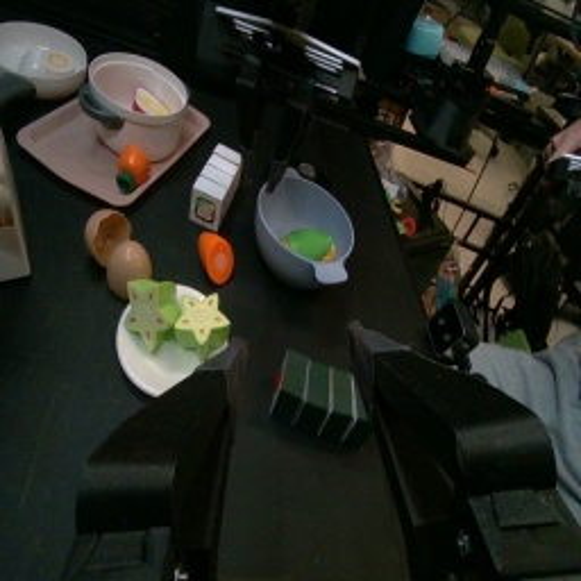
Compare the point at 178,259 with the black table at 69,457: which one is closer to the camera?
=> black table at 69,457
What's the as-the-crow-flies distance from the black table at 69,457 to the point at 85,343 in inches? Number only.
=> 3.3
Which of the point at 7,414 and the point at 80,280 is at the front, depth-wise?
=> point at 7,414
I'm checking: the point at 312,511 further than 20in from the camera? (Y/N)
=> N.
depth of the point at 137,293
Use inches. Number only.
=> 13.2
